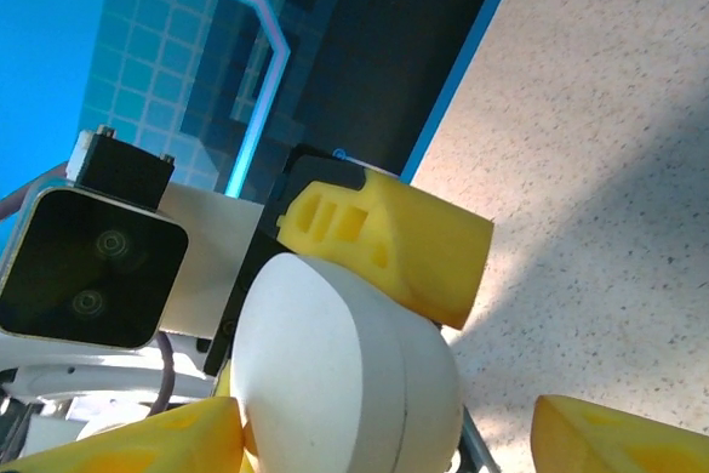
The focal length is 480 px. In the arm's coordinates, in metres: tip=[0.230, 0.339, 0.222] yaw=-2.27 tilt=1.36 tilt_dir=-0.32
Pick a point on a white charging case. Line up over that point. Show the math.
White charging case: pixel (344, 379)
Going straight down, the gripper lands at: (386, 420)
Error right in the image ≈ 0.018 m (measured parallel to the ground, though from here the point appears left of the landing spot)
Error up in the image ≈ -0.002 m
Image right, in the arm's axes = (cos(yaw), sin(yaw)) = (cos(-2.27), sin(-2.27)) = (-0.644, -0.765)
Image up, in the arm's axes = (-sin(yaw), cos(yaw)) = (0.765, -0.644)
Move = error right × image right + error up × image up = 0.018 × (-0.644, -0.765) + (-0.002) × (0.765, -0.644) = (-0.013, -0.012) m
Target = tip + move = (0.230, 0.339) + (-0.013, -0.012) = (0.217, 0.327) m
Distance to move = √((-0.013)² + (-0.012)²) = 0.018 m
Lined up before moving (within 0.02 m)? 0.018 < 0.02, so yes
